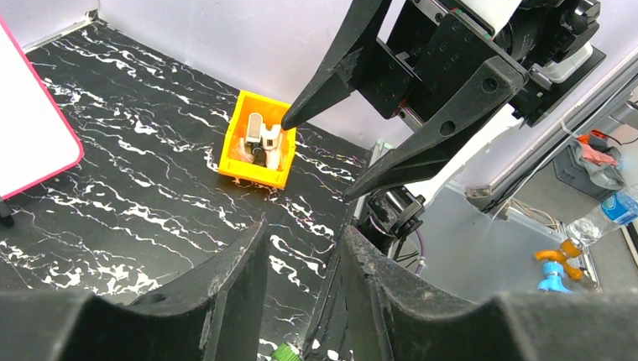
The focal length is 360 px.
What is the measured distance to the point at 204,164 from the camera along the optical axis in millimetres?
659

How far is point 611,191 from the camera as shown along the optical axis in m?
2.60

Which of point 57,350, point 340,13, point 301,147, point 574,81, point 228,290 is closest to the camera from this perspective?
point 57,350

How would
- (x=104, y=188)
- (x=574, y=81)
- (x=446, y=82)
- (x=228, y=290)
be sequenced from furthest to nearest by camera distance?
(x=104, y=188), (x=574, y=81), (x=446, y=82), (x=228, y=290)

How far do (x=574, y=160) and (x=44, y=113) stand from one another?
3.15 metres

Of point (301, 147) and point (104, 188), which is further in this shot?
point (301, 147)

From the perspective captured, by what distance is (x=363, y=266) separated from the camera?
95 mm

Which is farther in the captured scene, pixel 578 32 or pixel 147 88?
pixel 147 88

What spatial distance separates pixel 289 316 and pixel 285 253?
106mm

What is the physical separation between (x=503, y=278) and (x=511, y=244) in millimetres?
110

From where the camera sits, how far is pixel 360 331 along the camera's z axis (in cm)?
8.9

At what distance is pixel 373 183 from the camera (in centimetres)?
24.4

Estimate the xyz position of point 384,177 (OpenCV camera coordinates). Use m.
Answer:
(0.044, -0.002, 0.243)

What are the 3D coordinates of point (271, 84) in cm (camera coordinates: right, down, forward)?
(-11.1, -22.4, 84.8)

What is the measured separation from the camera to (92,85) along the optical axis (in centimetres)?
69.1

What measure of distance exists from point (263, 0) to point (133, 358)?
2.601 feet

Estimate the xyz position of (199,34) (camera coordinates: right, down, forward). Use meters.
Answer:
(-0.273, -0.332, 0.819)

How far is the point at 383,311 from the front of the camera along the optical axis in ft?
0.21

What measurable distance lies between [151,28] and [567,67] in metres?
0.83

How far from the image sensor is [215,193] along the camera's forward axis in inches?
24.66

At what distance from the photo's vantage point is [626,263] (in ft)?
7.48

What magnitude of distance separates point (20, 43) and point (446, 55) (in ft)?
2.73

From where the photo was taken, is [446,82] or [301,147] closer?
[446,82]
